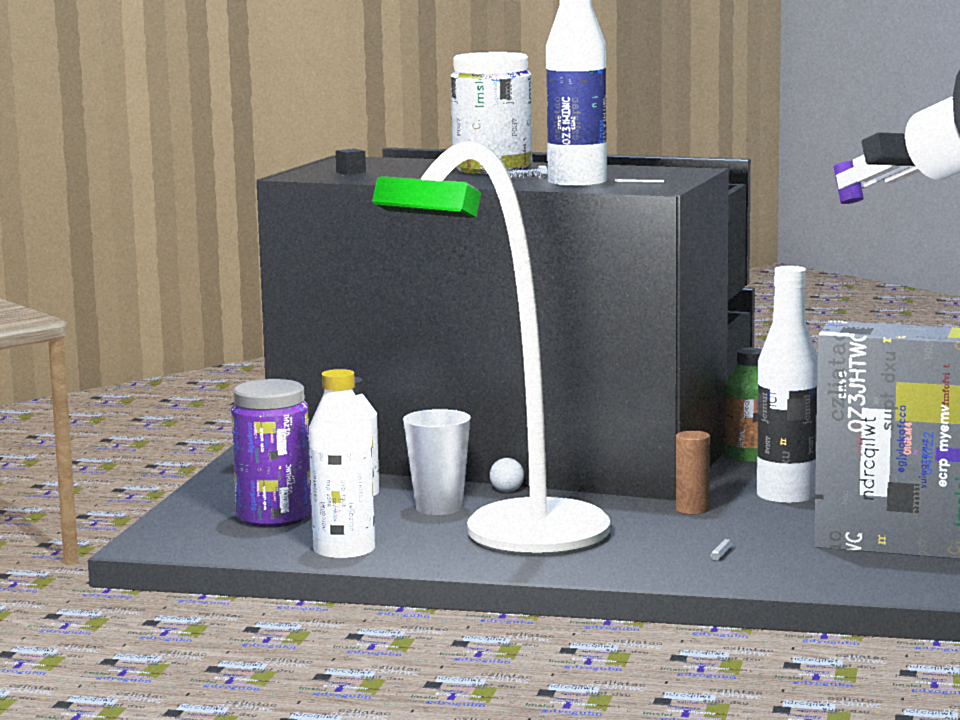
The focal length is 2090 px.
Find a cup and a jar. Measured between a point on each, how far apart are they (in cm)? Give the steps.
Cup: pixel (437, 459), depth: about 204.5 cm
Jar: pixel (493, 107), depth: about 217.5 cm
Difference across the image: about 36.5 cm
Depth difference = 217.5 - 204.5 = 13.0 cm
Straight-line distance = sqrt(difference across the image^2 + depth difference^2) = sqrt(36.5^2 + 13.0^2) = 38.7 cm
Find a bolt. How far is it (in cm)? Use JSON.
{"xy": [529, 173], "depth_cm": 215.0}
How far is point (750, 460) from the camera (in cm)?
222.5
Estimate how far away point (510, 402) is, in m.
2.14
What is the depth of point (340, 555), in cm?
194.3
